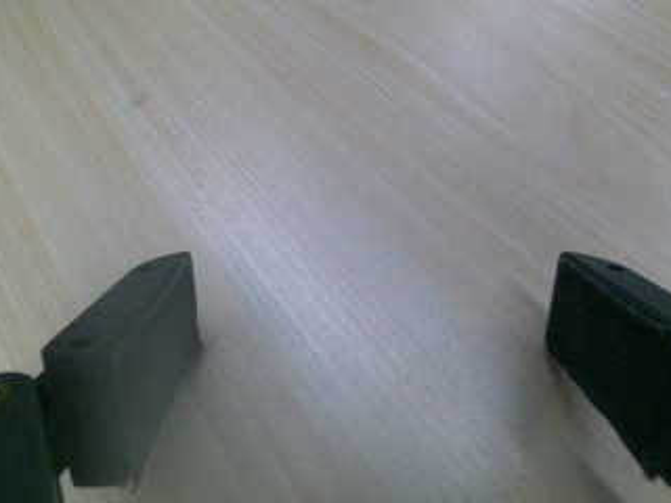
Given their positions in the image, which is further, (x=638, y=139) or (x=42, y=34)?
(x=42, y=34)

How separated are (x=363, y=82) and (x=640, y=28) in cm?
9.9

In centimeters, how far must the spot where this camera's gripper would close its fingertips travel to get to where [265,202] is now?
3.6

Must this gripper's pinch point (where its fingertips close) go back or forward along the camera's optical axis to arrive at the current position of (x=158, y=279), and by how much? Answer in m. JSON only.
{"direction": "back", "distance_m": 0.033}

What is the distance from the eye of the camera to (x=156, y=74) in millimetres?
146

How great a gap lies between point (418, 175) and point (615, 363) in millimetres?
69

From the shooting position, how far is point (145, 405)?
7.1 cm

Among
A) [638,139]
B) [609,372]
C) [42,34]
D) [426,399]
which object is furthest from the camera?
[42,34]

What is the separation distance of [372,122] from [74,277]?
0.299 feet

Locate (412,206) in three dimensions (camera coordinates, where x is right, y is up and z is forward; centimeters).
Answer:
(2.0, 1.2, 12.1)

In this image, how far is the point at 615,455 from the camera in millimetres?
92

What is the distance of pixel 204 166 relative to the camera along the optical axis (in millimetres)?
128

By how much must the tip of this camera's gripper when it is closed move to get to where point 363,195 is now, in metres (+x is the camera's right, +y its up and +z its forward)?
(0.000, 0.023, 0.011)

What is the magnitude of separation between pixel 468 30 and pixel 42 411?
0.160m

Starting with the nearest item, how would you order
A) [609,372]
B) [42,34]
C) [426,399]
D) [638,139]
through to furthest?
[609,372]
[426,399]
[638,139]
[42,34]

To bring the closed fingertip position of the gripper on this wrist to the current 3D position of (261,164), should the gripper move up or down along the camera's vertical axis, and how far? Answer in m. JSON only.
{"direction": "up", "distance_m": 0.033}

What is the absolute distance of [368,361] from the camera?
10.2 cm

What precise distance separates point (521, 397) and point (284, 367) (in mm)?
52

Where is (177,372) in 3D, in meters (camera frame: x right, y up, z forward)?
(-0.029, -0.022, 0.084)

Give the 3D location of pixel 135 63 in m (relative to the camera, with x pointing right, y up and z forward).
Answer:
(-0.066, 0.062, 0.148)

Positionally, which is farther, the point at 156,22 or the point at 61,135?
the point at 156,22

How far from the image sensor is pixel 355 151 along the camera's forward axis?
0.130 m

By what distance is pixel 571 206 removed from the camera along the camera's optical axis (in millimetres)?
121

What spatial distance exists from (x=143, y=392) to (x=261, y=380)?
0.033m

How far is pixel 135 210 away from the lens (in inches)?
4.76

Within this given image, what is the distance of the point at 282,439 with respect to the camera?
0.094 metres
